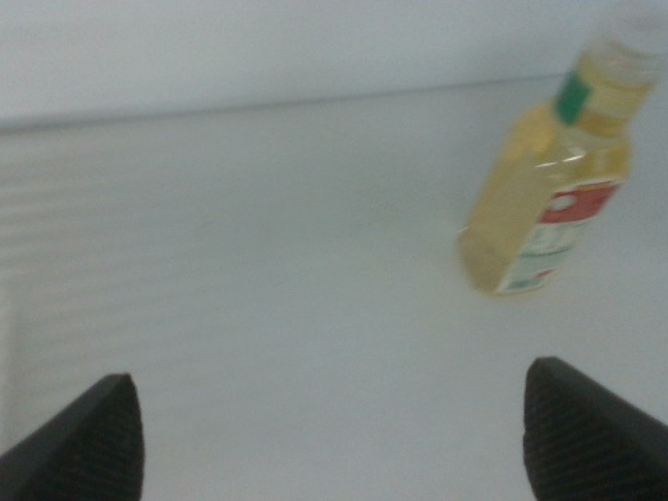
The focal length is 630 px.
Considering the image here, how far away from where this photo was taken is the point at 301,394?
40.4cm

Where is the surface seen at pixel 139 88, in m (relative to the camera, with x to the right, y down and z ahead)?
(-0.152, -0.127, 0.492)

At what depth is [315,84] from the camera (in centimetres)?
53.3

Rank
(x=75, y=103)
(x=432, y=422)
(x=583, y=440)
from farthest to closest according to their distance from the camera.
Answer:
1. (x=75, y=103)
2. (x=432, y=422)
3. (x=583, y=440)

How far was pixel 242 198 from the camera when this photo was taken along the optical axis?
0.499m

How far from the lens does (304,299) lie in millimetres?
447

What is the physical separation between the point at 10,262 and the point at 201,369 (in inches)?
6.58

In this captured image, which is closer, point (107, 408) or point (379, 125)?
point (107, 408)

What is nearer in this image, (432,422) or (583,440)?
(583,440)

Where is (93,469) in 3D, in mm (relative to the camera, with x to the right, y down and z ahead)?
(-36, 33, 95)

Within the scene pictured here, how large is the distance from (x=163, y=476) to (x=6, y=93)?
302 mm

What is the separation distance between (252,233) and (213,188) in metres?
0.056

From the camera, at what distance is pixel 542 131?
34.8 cm

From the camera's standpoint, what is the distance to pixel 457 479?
1.246 ft

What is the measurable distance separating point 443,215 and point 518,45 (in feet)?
0.573

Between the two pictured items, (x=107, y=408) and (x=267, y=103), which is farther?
(x=267, y=103)

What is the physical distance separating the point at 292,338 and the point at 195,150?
0.196 metres

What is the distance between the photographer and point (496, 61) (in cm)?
56.4

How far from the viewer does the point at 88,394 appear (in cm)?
10.4

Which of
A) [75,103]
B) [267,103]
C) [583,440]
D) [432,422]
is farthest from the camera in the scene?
[267,103]

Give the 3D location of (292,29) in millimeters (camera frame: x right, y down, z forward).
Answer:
(-31, -169, 483)

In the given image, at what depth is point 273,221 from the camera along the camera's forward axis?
48.7cm

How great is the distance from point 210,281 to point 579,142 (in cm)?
25.8
